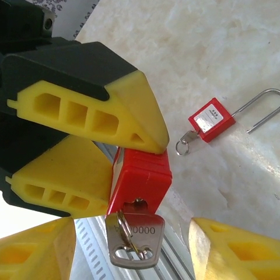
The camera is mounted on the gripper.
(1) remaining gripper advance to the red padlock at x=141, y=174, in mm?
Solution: 7mm
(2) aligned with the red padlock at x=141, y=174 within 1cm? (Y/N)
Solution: N
